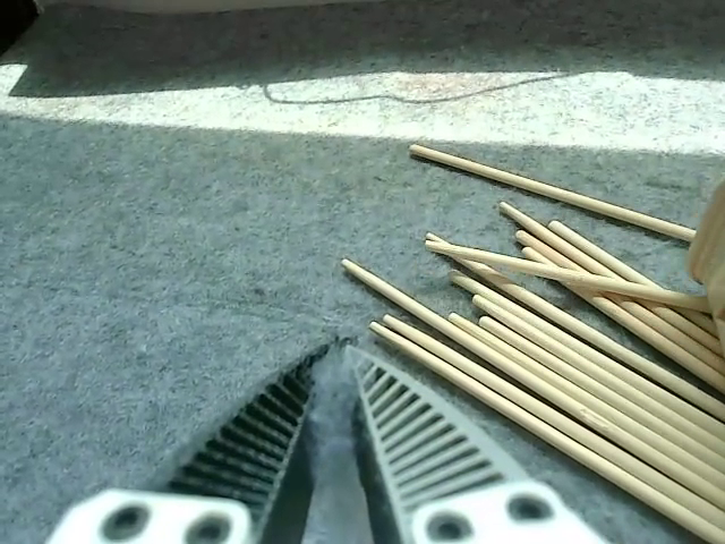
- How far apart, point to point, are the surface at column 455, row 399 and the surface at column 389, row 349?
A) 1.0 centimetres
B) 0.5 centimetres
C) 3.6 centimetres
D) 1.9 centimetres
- C) 3.6 centimetres
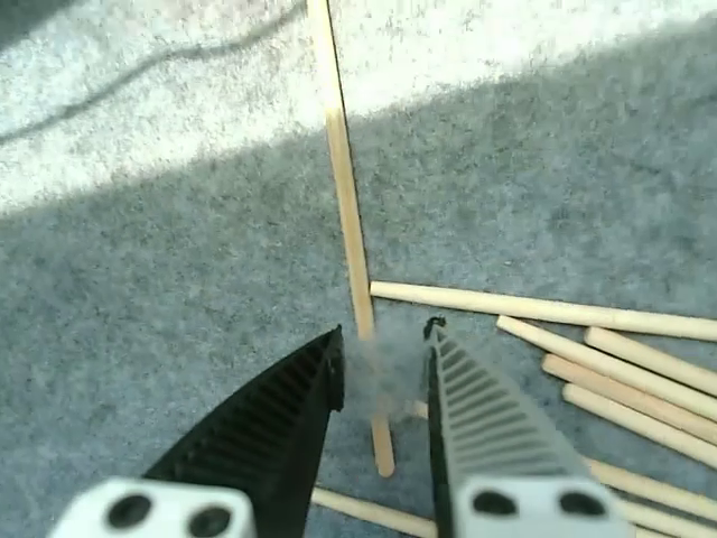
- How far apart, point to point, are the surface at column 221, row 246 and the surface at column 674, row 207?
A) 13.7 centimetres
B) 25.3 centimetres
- A) 13.7 centimetres
